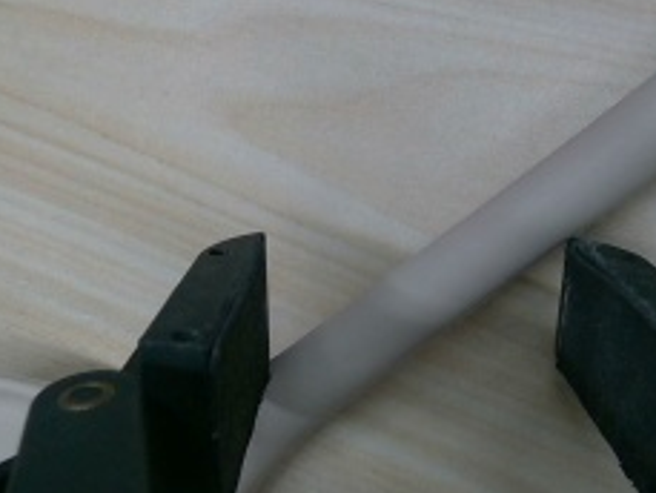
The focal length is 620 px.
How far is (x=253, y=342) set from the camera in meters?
0.086

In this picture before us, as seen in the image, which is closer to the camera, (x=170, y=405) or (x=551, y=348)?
(x=170, y=405)

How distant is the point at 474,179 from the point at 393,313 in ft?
0.126

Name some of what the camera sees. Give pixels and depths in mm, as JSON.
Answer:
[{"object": "handle", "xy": [554, 190], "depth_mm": 92}]

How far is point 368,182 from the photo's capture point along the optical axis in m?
0.125

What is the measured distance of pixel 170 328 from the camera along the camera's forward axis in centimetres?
7.0

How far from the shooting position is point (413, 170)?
123 millimetres

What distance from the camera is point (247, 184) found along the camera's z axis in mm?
130

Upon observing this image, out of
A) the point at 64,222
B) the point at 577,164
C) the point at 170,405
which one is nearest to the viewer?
the point at 170,405

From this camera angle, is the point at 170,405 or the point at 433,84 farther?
the point at 433,84

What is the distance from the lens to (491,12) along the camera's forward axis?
4.92 inches

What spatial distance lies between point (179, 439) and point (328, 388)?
3.3cm

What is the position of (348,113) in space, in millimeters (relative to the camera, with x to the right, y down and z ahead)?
(4, -27, 128)

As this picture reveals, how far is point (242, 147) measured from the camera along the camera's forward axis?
5.19 inches

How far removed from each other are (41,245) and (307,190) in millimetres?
60

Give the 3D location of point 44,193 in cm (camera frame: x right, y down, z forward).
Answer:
(-6.2, -1.2, 14.0)

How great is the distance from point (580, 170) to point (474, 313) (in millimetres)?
36

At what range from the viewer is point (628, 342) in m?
0.073
